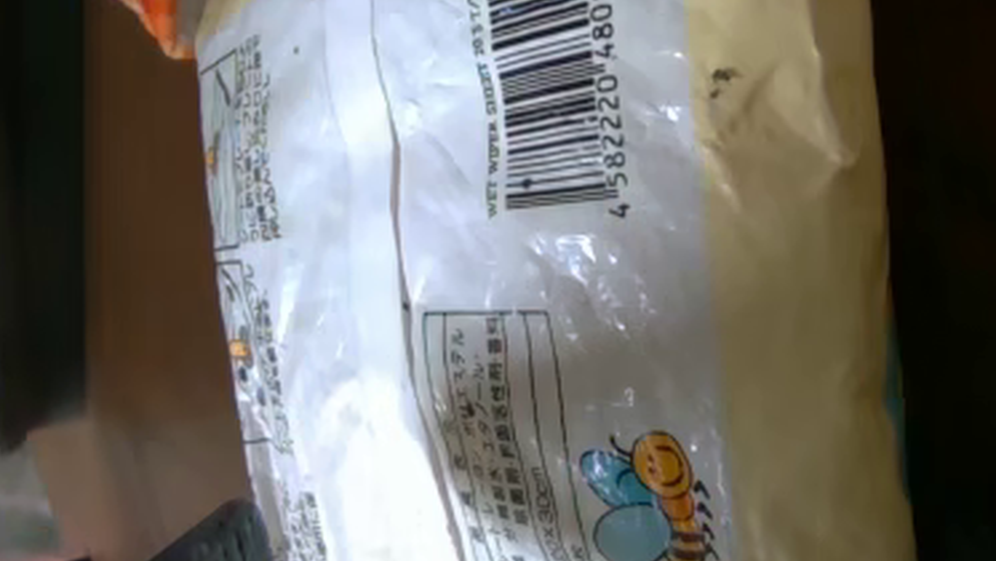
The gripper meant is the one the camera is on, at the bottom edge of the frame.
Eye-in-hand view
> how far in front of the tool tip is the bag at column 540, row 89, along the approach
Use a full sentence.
Along where the gripper points, the separation between its tips and the bag at column 540, row 89 is 1.3 cm.
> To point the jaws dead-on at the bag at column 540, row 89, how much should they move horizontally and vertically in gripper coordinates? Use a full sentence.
The alignment correction needed for the bag at column 540, row 89 in the gripper frame is 0.1 cm to the left and 4.8 cm up.
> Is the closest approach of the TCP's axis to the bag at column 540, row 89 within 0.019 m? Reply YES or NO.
NO
